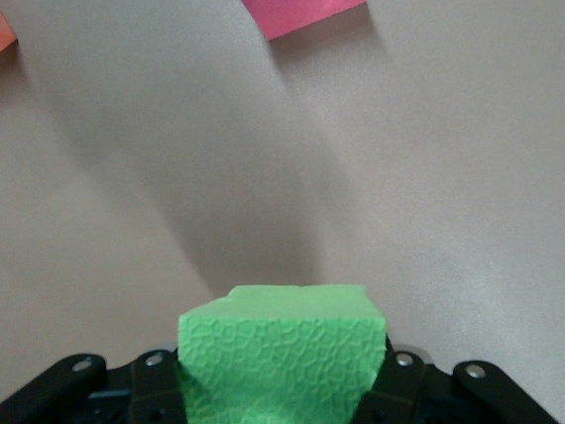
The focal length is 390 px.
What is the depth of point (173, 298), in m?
0.234
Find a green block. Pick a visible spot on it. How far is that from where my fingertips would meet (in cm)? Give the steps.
Where the fingertips would meet: pixel (296, 335), depth ≈ 16.4 cm
Green block: pixel (272, 354), depth ≈ 11.0 cm
Ahead = object depth - fingertip depth = 11.0 - 16.4 = -5.4 cm
Right of the fingertips ≈ -0.3 cm
Down from the fingertips ≈ -1.5 cm
Distance = √(ahead² + right² + down²) = √((-5.4)² + (-0.3)² + (-1.5)²) = 5.6 cm
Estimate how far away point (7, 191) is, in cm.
23.7
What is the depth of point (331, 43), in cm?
21.8
